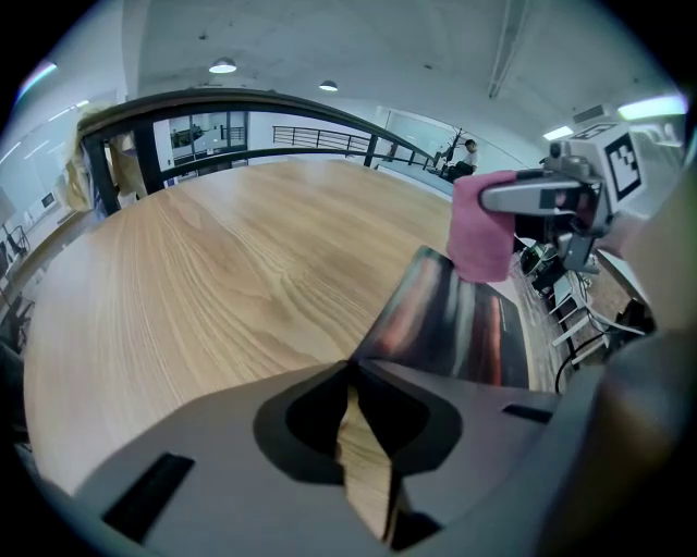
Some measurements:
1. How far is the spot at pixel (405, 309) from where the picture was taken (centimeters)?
15.5 cm.
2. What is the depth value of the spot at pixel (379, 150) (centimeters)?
406.9 cm.
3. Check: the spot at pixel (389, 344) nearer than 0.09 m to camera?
No.
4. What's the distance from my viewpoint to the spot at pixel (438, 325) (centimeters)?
14.8 cm.
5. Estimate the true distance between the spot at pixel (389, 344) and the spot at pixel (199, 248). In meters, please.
0.227 m.
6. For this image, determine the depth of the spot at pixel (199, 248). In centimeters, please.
15.2 cm.
